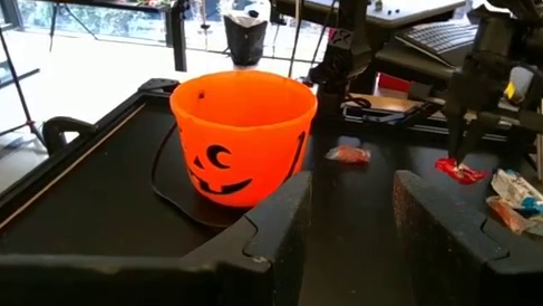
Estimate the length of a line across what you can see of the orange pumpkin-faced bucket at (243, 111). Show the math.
Physical size ≈ 15.5 cm
Opposite edges: (184, 152), (311, 119)
Size in the image = √((311 - 184)² + (152 - 119)²) = 131 px
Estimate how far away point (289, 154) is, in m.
0.423
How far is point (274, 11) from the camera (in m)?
1.153
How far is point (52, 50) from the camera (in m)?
3.174
